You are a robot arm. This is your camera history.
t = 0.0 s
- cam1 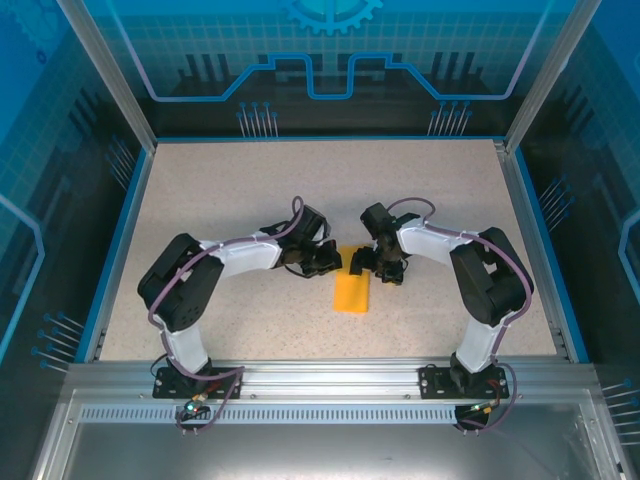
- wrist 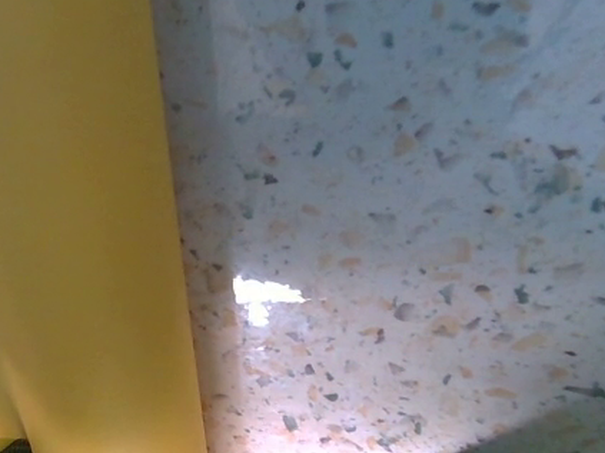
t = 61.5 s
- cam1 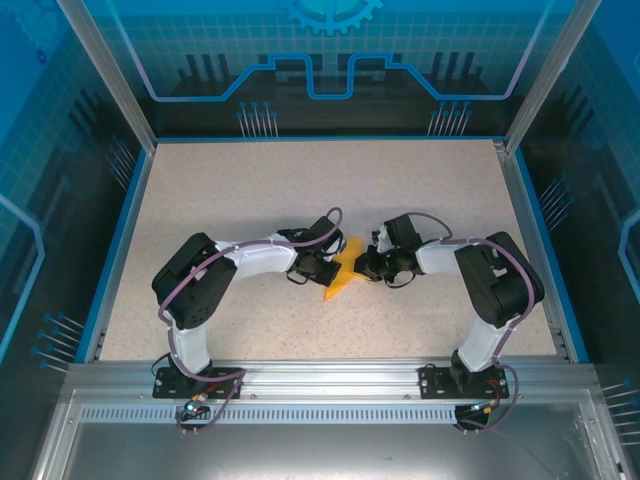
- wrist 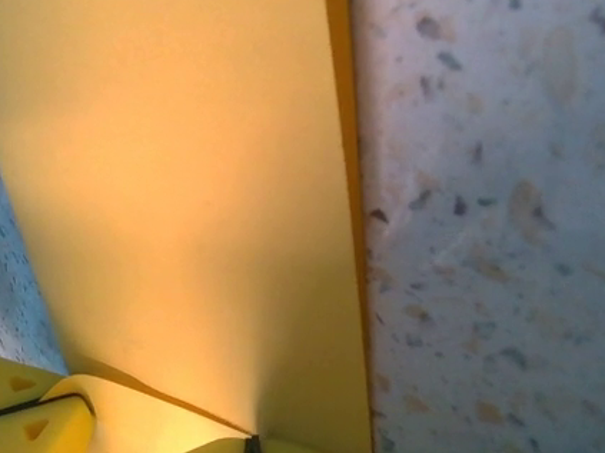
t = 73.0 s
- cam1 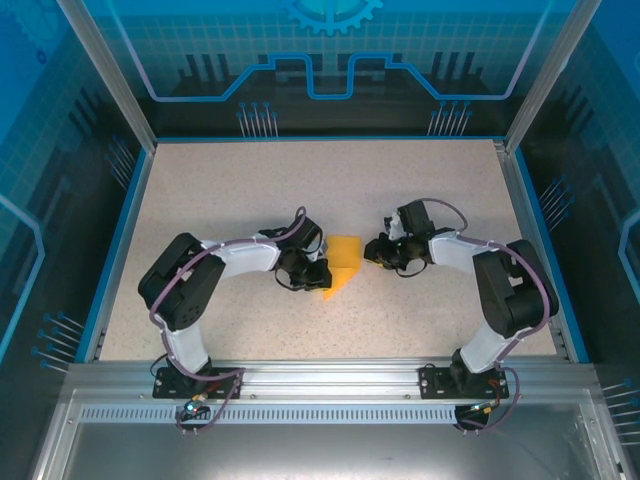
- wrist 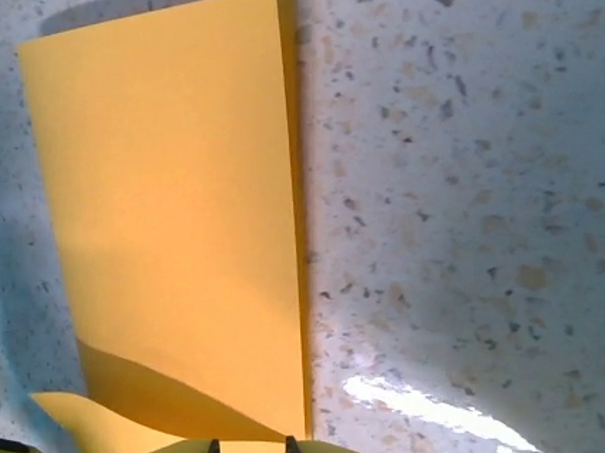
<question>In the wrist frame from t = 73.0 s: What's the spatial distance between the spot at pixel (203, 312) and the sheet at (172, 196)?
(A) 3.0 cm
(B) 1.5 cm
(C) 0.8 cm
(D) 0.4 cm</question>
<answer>(A) 3.0 cm</answer>
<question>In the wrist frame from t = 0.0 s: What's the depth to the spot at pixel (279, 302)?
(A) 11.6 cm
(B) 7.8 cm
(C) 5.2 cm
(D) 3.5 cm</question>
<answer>(B) 7.8 cm</answer>
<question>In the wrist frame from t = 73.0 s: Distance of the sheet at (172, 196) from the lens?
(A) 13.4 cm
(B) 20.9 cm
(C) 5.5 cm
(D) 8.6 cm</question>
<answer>(A) 13.4 cm</answer>
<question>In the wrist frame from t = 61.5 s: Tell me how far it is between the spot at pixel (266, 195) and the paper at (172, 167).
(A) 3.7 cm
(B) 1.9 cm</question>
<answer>(B) 1.9 cm</answer>
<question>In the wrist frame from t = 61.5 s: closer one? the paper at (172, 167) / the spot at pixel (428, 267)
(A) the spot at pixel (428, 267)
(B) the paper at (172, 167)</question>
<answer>(A) the spot at pixel (428, 267)</answer>
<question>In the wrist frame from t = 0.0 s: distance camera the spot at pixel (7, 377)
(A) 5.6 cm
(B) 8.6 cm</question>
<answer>(B) 8.6 cm</answer>
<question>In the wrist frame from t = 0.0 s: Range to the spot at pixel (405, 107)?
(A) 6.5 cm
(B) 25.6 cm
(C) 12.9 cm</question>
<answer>(A) 6.5 cm</answer>
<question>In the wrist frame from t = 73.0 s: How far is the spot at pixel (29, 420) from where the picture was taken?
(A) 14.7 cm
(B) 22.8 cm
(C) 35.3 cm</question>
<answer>(B) 22.8 cm</answer>
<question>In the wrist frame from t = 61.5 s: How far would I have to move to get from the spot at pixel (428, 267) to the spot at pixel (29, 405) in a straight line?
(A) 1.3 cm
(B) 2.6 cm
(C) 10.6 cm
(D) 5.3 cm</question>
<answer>(C) 10.6 cm</answer>
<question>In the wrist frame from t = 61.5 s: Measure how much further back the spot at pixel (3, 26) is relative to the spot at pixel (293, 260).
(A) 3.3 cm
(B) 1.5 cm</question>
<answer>(A) 3.3 cm</answer>
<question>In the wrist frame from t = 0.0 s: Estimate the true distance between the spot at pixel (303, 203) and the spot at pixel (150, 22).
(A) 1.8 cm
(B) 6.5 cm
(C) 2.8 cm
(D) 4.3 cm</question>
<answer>(C) 2.8 cm</answer>
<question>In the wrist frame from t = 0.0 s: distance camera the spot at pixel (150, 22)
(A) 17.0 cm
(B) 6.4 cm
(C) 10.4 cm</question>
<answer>(B) 6.4 cm</answer>
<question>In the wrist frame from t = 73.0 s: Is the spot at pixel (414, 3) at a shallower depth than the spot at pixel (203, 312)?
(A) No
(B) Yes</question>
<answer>(B) Yes</answer>
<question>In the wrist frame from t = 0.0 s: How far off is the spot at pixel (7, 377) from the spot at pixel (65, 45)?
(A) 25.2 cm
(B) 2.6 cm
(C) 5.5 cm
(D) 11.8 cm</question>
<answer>(C) 5.5 cm</answer>
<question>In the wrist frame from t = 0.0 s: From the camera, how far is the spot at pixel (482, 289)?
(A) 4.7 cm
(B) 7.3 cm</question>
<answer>(B) 7.3 cm</answer>
